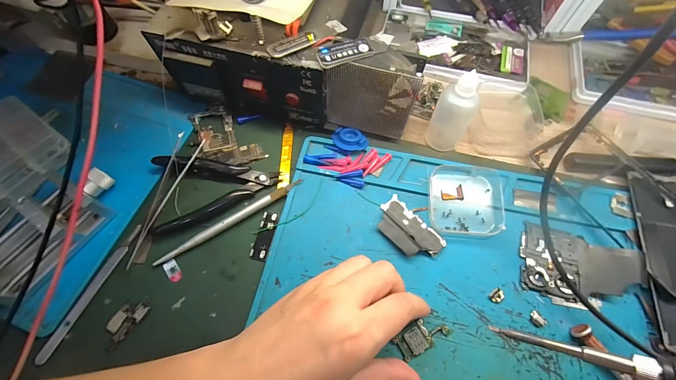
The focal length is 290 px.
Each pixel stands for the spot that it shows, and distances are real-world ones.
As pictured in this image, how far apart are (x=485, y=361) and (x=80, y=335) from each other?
1.031 ft

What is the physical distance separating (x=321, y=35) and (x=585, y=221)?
283 millimetres

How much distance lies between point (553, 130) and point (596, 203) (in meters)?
0.084

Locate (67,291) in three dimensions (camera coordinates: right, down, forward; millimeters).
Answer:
(-222, 83, 236)

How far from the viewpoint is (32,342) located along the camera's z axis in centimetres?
21.1

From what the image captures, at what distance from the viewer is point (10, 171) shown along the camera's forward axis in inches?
10.26

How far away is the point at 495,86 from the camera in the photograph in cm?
33.0

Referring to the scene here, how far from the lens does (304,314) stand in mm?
175

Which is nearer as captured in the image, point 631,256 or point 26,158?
point 631,256

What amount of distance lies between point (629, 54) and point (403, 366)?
16.83 inches

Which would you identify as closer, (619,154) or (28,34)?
(619,154)

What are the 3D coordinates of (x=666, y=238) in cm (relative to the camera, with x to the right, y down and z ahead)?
(28.7, 4.3, 25.2)

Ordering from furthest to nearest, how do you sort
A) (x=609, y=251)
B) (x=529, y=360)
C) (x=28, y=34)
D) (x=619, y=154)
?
1. (x=28, y=34)
2. (x=619, y=154)
3. (x=609, y=251)
4. (x=529, y=360)

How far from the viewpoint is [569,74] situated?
1.109ft

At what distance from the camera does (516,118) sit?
0.313 meters

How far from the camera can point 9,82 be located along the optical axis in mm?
323

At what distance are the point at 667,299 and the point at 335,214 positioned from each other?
0.269m

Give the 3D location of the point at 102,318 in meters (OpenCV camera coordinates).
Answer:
(-0.189, 0.103, 0.231)

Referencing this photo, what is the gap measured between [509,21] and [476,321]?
0.346 meters

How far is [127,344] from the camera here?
0.225 meters

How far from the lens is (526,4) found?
0.367 metres

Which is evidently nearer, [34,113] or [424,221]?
[424,221]

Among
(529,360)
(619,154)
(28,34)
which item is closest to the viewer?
(529,360)
